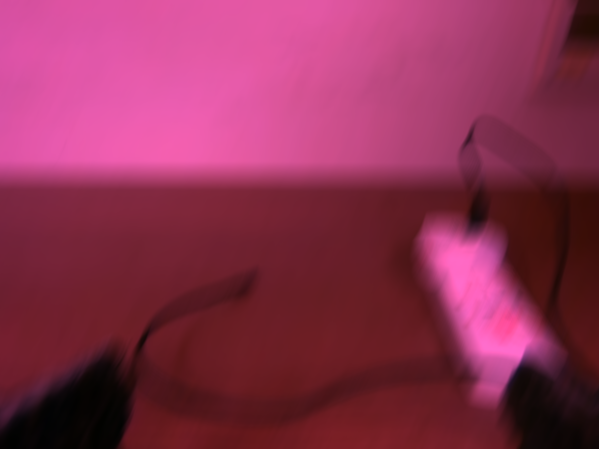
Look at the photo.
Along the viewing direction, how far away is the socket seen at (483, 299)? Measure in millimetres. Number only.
331
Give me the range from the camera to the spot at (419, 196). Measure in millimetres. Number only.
571
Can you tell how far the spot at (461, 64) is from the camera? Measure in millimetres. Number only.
542
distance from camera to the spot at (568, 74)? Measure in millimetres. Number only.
536
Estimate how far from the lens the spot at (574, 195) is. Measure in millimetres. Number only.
578
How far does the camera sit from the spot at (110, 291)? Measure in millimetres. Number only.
394
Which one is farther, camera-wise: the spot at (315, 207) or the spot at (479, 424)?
spot at (315, 207)
